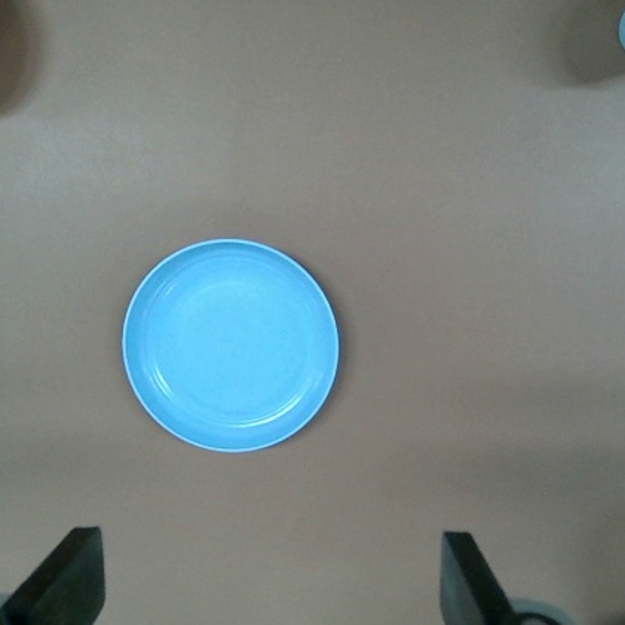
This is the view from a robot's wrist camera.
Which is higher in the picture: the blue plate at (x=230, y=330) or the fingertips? the blue plate at (x=230, y=330)
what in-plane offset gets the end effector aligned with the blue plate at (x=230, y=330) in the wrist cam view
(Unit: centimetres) left: 6.6 / up: 2.1
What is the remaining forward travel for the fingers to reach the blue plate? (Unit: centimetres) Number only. 39.0
